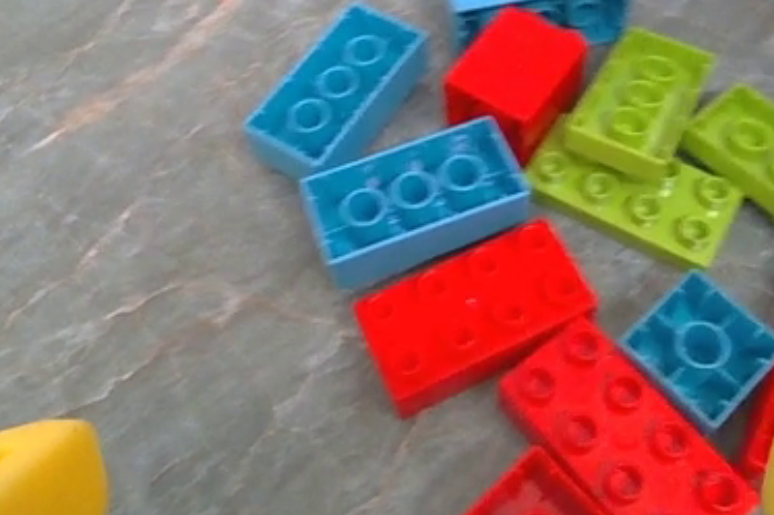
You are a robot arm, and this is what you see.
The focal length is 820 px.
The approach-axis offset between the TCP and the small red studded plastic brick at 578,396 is 10 centimeters.
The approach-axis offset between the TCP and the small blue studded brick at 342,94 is 18 centimeters.
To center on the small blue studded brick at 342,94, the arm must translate left.
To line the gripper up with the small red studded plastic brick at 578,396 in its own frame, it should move 4 centimeters right and 8 centimeters down.
